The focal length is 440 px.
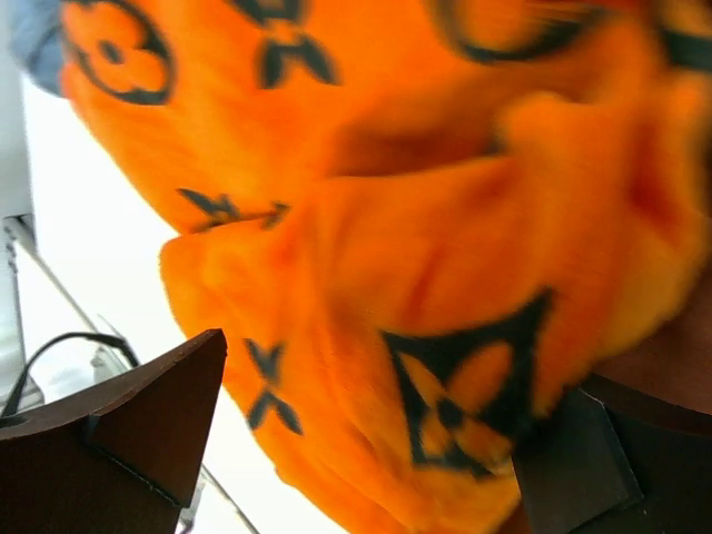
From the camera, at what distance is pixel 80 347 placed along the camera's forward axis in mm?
511

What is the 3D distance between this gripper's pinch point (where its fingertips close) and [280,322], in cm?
3.4

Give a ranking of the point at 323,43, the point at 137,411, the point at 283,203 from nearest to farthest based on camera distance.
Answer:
the point at 137,411 → the point at 323,43 → the point at 283,203

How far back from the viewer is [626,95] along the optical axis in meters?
0.103

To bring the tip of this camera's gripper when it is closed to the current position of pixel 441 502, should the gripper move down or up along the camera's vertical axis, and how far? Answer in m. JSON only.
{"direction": "down", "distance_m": 0.051}

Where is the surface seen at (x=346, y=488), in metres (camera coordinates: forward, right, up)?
(0.168, -0.007, -0.084)

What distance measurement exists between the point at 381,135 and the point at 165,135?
140 millimetres

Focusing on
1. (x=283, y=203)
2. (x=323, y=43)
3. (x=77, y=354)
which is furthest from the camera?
(x=77, y=354)

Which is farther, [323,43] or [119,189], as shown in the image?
[119,189]

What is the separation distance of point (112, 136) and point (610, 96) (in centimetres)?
24.5

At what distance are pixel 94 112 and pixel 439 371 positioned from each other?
23.1cm

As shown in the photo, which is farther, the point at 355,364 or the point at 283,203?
the point at 283,203

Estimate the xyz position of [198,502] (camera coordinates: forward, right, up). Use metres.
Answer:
(0.427, -0.163, -0.227)

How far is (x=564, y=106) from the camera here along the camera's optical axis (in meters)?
0.107

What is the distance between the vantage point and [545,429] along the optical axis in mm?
104

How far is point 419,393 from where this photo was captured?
13.1 centimetres

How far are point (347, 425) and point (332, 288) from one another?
4.9cm

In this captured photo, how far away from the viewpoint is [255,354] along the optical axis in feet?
0.606

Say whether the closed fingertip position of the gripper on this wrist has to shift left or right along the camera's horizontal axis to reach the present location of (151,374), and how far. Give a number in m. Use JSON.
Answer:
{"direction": "left", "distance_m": 0.046}

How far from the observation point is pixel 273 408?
7.21 inches

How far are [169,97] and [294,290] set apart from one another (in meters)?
0.128

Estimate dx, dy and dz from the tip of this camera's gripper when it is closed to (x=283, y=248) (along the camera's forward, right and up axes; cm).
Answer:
(1.6, -2.8, 3.0)

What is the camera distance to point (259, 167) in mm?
202

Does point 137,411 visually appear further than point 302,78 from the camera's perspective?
No

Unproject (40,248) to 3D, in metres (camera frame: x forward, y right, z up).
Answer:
(0.514, -0.384, 0.028)

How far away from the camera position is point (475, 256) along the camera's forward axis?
0.116 metres
